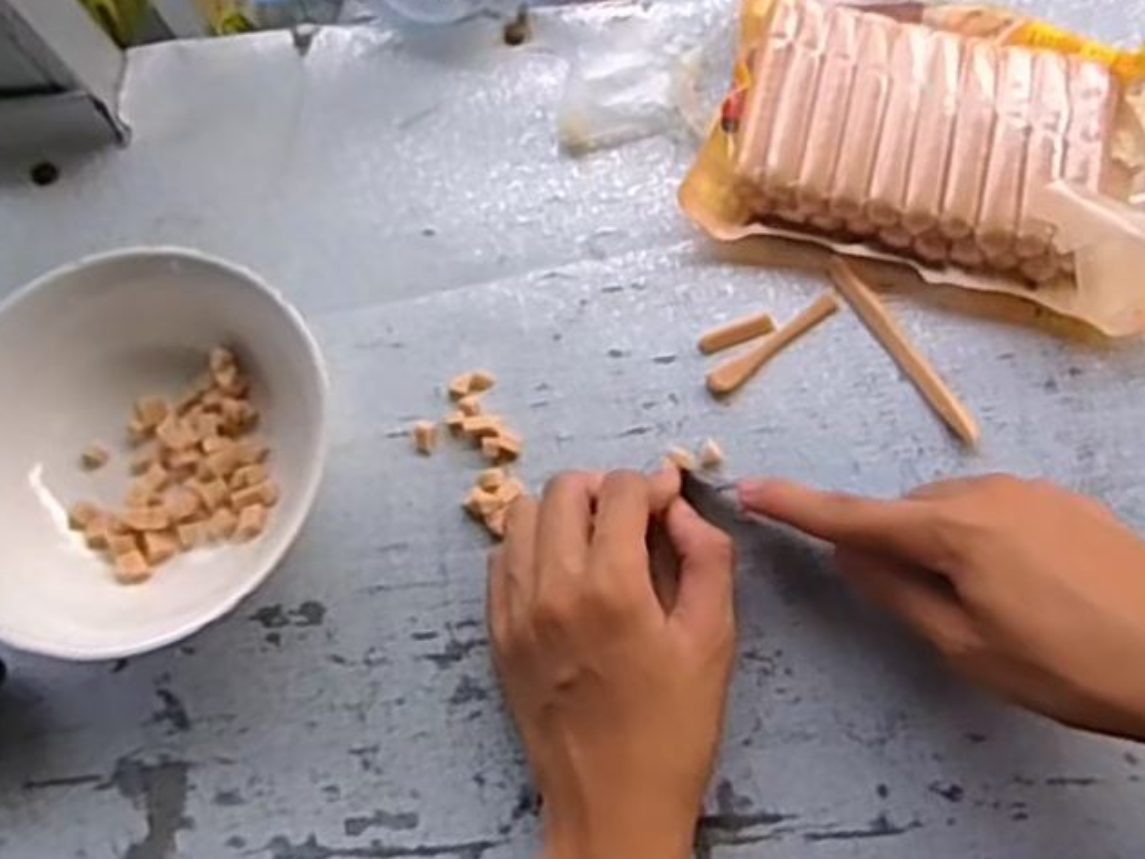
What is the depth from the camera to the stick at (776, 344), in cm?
48.3
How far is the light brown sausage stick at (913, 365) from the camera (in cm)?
48.0
